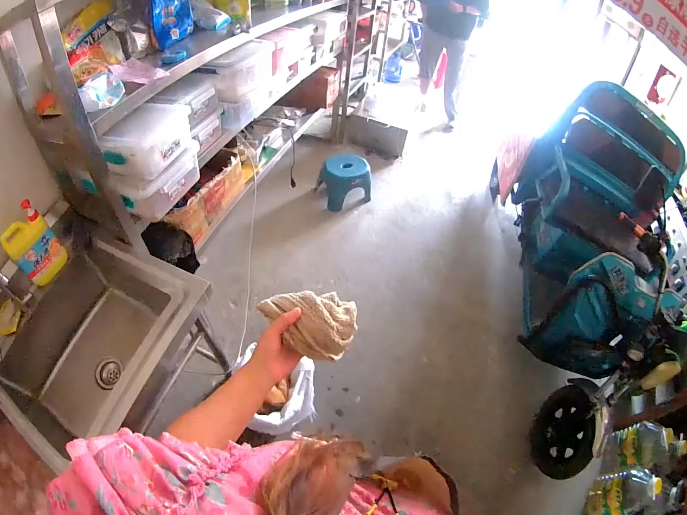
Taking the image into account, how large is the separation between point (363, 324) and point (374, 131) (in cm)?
129.7

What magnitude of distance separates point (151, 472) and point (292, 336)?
31.8 centimetres

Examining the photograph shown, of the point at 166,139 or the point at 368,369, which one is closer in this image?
the point at 166,139

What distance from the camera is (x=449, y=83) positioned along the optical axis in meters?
2.543

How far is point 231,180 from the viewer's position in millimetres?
1211

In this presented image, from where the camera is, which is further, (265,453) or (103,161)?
(103,161)

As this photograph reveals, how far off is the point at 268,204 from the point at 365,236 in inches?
22.85

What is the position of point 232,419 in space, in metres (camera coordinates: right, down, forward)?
(-0.147, 0.218, 0.399)

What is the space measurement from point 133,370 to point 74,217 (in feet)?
1.821

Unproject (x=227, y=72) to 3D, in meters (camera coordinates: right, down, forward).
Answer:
(-0.325, -0.560, 0.851)

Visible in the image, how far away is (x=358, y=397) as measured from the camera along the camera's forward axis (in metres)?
1.361

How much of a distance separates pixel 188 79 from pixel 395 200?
1503 mm

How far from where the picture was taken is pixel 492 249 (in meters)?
1.808

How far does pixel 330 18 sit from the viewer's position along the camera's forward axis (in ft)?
4.222

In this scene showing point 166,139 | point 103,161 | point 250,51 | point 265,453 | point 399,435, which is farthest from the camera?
point 399,435

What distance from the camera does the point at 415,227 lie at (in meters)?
1.924

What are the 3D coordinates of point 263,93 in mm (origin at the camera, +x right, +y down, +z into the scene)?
(-272, -600, 1094)

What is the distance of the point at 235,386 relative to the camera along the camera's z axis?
0.410 meters

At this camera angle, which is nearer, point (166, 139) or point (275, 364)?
point (275, 364)

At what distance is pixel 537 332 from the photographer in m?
1.328

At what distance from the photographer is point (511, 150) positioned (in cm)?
176.2

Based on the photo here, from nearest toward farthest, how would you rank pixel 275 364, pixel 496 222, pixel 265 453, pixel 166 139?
pixel 265 453 < pixel 275 364 < pixel 166 139 < pixel 496 222

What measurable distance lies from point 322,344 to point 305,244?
1378mm
